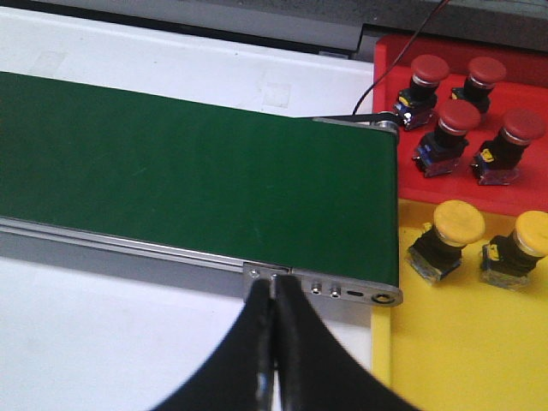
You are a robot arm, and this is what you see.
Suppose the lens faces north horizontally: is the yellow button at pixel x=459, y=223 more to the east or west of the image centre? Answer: east
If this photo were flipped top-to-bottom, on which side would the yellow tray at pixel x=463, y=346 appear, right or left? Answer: right
